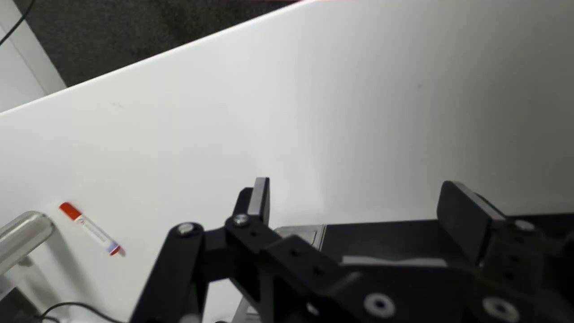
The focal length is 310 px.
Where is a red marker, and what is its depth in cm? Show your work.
Location: (91, 229)
Endpoints: (64, 202), (117, 252)
Span in pixels = sqrt((117 - 64)^2 + (252 - 202)^2) = 73 px
True span ≈ 14.0 cm
Distance from the camera = focal length * true span / span in pixels = 310 * 14.0 / 73 = 59.5 cm
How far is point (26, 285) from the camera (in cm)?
87.5
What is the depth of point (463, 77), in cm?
29.8
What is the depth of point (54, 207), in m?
0.62
